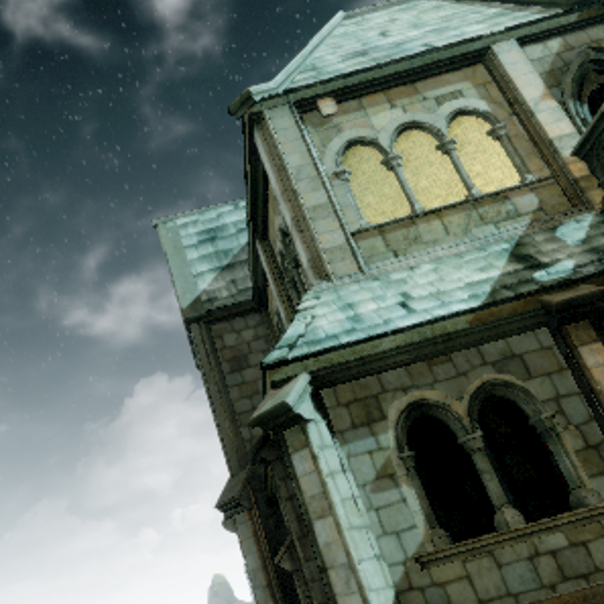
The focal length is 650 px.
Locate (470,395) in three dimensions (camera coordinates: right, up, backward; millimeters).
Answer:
(2124, -1242, -9230)

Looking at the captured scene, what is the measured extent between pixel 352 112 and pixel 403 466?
681 centimetres

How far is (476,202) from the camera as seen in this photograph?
1184 centimetres

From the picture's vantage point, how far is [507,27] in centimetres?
1345

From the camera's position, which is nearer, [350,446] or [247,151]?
[350,446]

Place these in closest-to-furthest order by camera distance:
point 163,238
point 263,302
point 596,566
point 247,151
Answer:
point 596,566, point 247,151, point 263,302, point 163,238

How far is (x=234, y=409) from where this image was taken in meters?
19.1

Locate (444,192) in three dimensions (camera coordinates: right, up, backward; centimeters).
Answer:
(531, 435, -2746)

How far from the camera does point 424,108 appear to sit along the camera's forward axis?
12664 mm

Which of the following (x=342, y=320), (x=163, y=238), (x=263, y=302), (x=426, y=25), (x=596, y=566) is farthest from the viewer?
(x=163, y=238)

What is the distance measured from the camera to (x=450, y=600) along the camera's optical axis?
8.13 meters

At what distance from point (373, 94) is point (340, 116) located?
0.80 metres

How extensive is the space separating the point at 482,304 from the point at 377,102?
16.7ft

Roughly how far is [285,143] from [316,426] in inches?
223

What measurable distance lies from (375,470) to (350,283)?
3.15m

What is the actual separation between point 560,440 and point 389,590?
2.95m

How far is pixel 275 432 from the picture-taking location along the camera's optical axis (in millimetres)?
8739

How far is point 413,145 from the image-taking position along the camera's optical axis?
23144 millimetres

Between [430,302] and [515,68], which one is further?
[515,68]

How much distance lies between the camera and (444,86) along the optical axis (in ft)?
42.4

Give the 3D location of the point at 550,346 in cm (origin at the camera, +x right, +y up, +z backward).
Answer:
(320, -60, -958)

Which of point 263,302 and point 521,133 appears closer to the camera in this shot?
point 521,133

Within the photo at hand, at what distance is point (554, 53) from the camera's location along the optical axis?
13178mm
